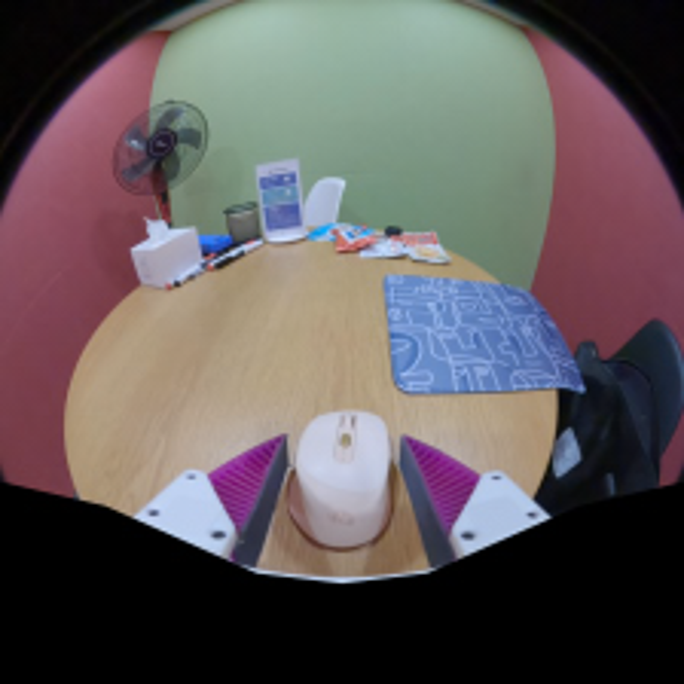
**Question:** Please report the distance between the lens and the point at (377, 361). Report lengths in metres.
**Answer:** approximately 0.288 metres

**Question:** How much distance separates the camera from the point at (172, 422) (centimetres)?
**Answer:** approximately 22.1 centimetres

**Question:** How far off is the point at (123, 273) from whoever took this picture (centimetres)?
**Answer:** approximately 105.8 centimetres

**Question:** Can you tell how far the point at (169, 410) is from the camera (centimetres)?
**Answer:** approximately 23.3 centimetres

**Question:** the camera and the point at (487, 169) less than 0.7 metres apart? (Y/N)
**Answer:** N

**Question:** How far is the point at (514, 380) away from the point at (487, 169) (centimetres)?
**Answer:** approximately 134.7 centimetres

